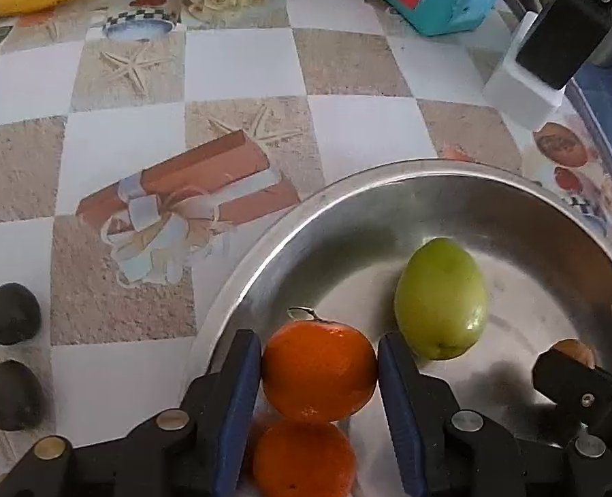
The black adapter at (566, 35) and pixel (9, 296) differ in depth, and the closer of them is pixel (9, 296).
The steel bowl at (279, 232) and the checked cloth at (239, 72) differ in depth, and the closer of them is the steel bowl.
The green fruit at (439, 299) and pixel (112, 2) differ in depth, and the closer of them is the green fruit at (439, 299).
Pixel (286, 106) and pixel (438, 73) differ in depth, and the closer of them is pixel (286, 106).
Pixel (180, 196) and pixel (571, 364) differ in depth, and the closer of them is pixel (571, 364).
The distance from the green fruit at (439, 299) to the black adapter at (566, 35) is 18.1 cm.
